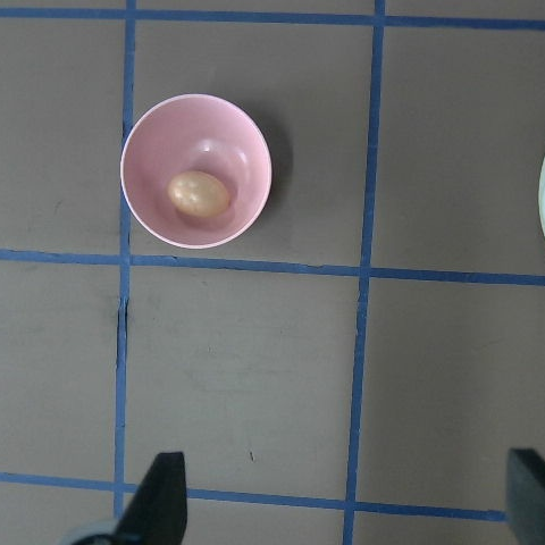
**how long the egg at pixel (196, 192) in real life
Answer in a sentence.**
Measured along its longest side, the egg at pixel (196, 192) is about 0.059m.

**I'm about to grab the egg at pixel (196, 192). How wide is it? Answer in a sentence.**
The width across the egg at pixel (196, 192) works out to 0.040m.

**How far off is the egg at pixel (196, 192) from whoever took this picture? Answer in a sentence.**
From the lens, the egg at pixel (196, 192) is about 0.482m away.

